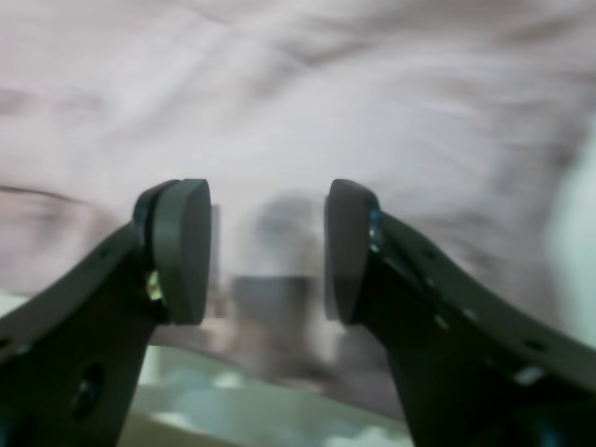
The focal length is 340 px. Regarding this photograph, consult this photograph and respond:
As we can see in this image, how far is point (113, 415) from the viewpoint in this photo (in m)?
0.07

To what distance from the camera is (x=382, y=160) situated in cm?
13.8

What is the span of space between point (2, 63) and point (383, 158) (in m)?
0.18

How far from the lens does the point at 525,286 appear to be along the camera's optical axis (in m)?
0.15

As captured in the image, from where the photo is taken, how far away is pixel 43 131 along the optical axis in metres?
0.15

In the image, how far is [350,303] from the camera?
9.4 cm

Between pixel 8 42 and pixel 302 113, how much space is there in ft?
0.49

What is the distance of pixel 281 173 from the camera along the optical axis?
14.1 cm

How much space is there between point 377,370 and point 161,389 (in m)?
0.10

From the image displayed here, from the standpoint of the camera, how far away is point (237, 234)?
0.478 feet

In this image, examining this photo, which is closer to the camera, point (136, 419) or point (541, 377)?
point (541, 377)

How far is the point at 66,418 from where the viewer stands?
5.9cm

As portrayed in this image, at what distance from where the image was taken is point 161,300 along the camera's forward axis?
0.280ft

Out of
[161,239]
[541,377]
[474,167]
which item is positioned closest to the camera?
[541,377]

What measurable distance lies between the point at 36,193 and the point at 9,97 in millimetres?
47

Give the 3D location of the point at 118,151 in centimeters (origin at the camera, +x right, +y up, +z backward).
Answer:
(-7.9, 3.1, -14.6)

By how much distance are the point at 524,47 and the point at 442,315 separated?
0.443 ft

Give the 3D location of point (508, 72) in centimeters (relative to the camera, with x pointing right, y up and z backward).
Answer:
(8.6, 6.2, -14.1)

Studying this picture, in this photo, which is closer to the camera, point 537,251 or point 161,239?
point 161,239

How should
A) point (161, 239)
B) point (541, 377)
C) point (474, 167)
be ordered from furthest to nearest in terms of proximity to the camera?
point (474, 167) > point (161, 239) > point (541, 377)

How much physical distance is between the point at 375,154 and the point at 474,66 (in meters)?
0.06

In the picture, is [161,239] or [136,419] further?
[136,419]

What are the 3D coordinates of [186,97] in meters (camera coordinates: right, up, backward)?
(-0.049, 0.055, -0.147)
